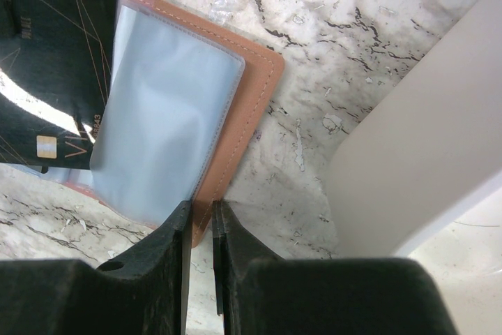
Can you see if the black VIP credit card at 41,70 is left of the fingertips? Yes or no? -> yes
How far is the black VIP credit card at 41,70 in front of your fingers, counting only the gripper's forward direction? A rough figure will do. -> 3 cm
